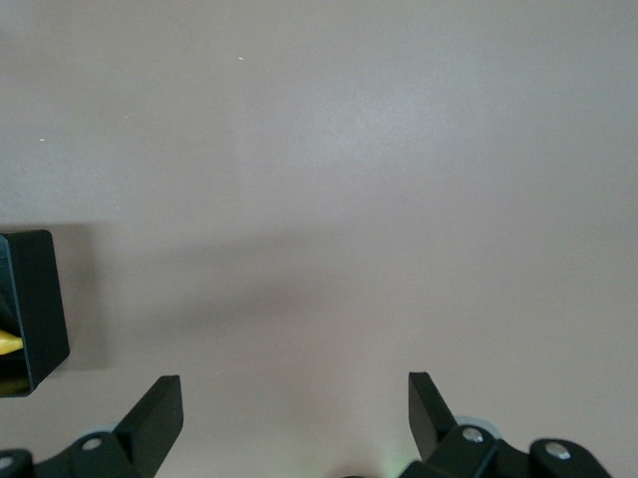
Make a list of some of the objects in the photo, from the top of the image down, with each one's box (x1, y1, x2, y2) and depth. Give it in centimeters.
1. black box: [0, 230, 70, 397], 55.6 cm
2. yellow object: [0, 330, 24, 356], 61.4 cm

